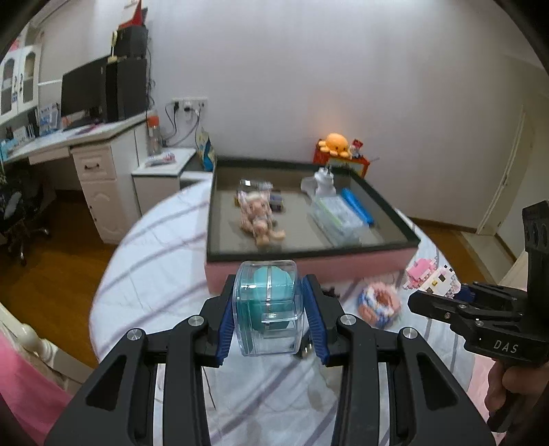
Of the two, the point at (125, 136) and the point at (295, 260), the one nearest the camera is the point at (295, 260).
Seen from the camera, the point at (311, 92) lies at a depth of 43.6 in.
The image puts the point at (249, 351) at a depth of 4.2 in.
